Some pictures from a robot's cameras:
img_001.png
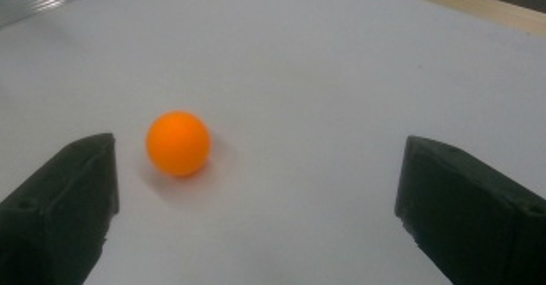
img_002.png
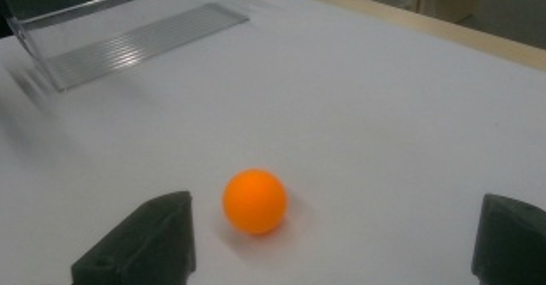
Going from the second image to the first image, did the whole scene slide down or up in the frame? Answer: Up
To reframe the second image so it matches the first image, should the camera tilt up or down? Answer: Down
